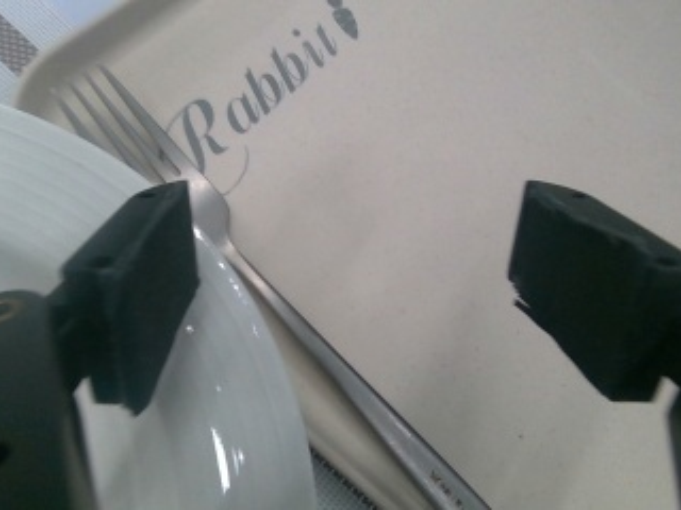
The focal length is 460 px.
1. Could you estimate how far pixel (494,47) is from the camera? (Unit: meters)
0.193 m.
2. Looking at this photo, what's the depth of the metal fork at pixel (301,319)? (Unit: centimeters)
14.5 cm.
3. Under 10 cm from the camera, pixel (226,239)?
No.
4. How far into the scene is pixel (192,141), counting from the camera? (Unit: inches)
6.1 in.
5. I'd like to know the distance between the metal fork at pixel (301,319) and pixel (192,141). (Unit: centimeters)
7.0 cm.
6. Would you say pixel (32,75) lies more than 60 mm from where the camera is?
Yes.
